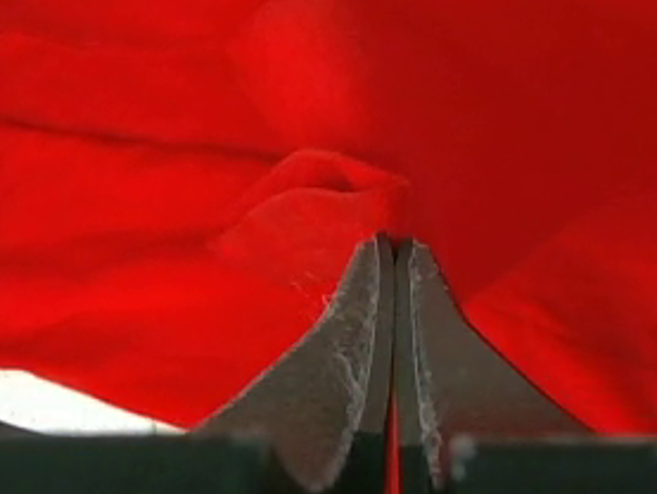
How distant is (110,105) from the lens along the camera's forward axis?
466 millimetres

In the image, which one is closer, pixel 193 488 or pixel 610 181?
pixel 193 488

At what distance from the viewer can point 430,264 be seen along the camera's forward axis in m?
0.135

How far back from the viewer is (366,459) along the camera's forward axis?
7.3 centimetres

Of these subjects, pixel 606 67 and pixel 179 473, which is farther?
pixel 606 67

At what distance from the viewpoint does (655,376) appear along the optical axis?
0.306m

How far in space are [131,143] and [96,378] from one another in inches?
4.49

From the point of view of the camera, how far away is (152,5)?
17.47 inches

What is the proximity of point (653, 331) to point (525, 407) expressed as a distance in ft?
0.801

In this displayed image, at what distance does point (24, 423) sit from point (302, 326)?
0.189m

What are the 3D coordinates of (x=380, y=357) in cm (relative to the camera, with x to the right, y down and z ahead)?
(0.6, 1.1, 10.0)

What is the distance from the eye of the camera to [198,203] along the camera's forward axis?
431mm

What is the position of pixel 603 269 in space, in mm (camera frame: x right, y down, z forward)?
(97, 8, 322)

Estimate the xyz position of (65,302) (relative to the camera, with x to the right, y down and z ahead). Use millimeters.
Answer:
(-130, 26, 479)

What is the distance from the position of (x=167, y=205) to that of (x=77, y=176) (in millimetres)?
64

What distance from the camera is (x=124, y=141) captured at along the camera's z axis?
1.509ft

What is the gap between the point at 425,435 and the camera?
79mm

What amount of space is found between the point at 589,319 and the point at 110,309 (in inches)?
9.47

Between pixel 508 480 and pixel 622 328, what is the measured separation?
297mm

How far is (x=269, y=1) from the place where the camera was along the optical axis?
0.362 metres
